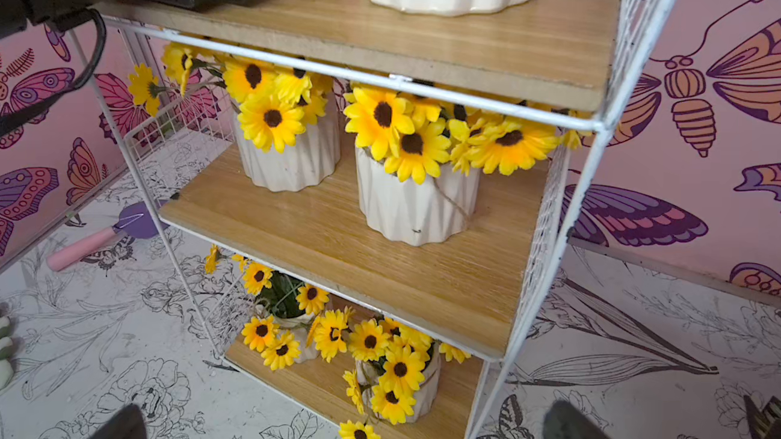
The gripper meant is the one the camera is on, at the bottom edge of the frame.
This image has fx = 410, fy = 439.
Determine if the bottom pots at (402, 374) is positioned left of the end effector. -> No.
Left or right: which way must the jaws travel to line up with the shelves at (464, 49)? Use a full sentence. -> With the gripper as reference, the shelves at (464, 49) sits to the right.
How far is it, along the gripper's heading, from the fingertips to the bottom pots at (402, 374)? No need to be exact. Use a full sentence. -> The fingertips would draw level with the bottom pots at (402, 374) after a forward move of 7 inches.
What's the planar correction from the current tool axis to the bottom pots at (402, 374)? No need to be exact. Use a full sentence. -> The sideways and vertical offset from the gripper's axis to the bottom pots at (402, 374) is 2 inches right and 7 inches down.
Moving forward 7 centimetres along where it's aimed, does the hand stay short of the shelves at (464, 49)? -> Yes.
